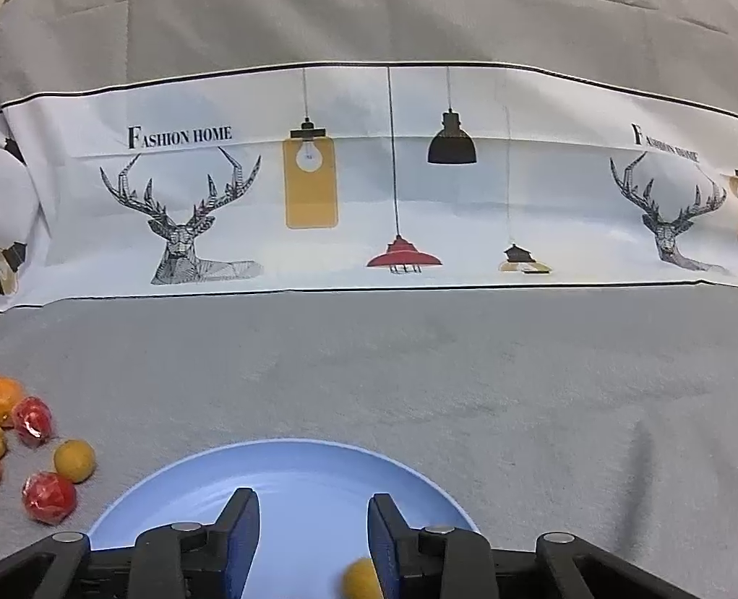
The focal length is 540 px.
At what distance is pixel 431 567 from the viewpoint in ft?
0.306

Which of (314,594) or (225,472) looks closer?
(314,594)

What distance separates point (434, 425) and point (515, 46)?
481 millimetres

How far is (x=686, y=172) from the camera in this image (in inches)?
24.39

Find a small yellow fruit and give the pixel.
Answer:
(362, 584)

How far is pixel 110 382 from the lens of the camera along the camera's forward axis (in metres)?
0.389

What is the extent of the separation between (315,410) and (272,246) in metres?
0.296

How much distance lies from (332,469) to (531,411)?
158 millimetres

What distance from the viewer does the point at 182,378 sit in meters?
0.399

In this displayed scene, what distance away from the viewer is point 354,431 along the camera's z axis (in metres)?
0.348

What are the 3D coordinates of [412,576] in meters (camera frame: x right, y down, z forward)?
(0.009, 0.051, 0.091)

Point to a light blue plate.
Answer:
(290,471)

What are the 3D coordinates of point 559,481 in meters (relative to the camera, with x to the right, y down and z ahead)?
(0.120, 0.108, 0.307)

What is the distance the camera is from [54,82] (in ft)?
1.843

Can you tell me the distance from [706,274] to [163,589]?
2.405 ft

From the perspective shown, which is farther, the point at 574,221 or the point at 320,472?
the point at 574,221

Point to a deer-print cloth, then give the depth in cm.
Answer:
(319, 197), 63.4 cm

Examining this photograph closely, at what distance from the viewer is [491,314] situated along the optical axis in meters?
0.498

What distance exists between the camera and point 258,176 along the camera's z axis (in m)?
0.628
